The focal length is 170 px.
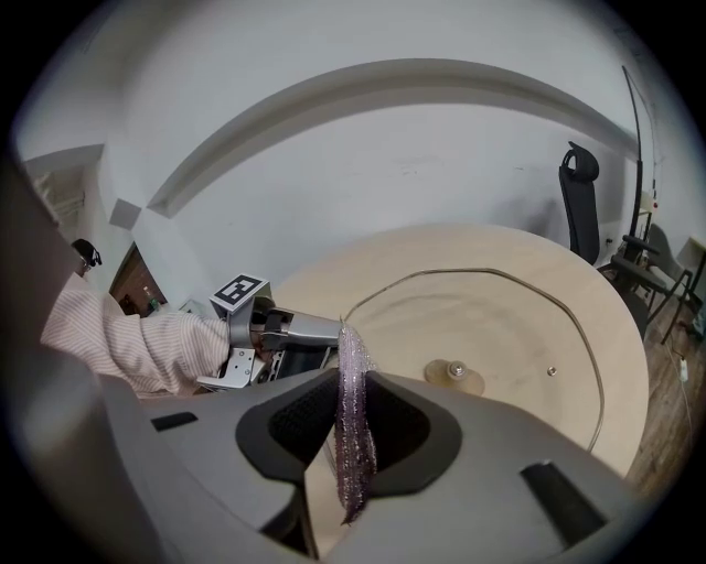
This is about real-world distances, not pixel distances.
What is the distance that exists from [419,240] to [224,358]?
2.120 ft

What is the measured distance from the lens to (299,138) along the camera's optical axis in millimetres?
624

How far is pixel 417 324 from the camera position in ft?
0.888

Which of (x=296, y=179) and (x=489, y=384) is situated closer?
(x=489, y=384)

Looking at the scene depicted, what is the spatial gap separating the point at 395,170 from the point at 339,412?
2.893ft

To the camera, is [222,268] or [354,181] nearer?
[354,181]

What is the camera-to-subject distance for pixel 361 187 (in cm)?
73.9

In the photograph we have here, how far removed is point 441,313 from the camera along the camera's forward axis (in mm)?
275

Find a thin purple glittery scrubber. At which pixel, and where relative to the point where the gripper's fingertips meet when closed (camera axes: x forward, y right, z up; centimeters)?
[353, 369], offset (0.0, 0.7, -0.7)

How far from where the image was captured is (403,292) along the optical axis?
35.7 cm

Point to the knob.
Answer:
(455, 373)

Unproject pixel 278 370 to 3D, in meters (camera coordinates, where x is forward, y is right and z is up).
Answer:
(0.192, -0.098, -0.115)

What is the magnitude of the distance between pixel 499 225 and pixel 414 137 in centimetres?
68.2

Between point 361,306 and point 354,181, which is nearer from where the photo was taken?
point 361,306

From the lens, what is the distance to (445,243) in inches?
20.38

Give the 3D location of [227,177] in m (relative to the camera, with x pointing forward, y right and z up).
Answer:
(0.705, -0.702, 0.586)

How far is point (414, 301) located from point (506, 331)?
17.3 centimetres

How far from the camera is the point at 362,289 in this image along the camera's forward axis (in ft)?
1.357

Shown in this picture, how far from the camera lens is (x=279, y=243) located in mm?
900
